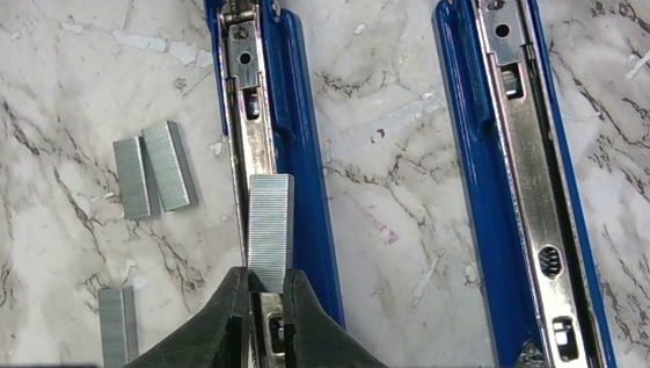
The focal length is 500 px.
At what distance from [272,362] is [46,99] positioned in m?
0.155

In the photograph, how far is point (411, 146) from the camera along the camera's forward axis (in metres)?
0.188

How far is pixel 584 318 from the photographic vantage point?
0.152 m

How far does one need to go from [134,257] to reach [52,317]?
0.052 m

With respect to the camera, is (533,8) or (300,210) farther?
(300,210)

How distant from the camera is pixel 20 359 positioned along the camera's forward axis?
0.219 m

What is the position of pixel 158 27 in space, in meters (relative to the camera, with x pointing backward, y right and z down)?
(-0.208, -0.069, -0.065)

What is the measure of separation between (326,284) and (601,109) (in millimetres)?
112

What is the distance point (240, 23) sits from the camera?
17.5 cm

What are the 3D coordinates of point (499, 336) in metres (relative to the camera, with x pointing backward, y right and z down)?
(-0.175, 0.060, 0.053)

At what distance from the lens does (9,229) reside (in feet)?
0.722

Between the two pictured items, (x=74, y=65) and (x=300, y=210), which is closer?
(x=300, y=210)

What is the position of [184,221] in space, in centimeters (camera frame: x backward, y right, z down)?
(-20.4, -5.8, 1.5)

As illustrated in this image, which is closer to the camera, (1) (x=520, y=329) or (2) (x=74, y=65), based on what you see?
(1) (x=520, y=329)

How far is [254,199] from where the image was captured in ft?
0.476

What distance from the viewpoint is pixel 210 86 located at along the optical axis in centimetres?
20.3

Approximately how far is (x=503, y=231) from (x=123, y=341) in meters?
0.156

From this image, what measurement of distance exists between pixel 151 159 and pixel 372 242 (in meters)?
0.094

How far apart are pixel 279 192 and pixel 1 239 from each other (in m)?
0.158

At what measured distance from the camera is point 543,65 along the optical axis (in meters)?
0.153

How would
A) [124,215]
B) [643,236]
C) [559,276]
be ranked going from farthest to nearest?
1. [124,215]
2. [643,236]
3. [559,276]

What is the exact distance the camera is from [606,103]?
17.7 cm

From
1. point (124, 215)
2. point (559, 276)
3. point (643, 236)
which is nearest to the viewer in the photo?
point (559, 276)
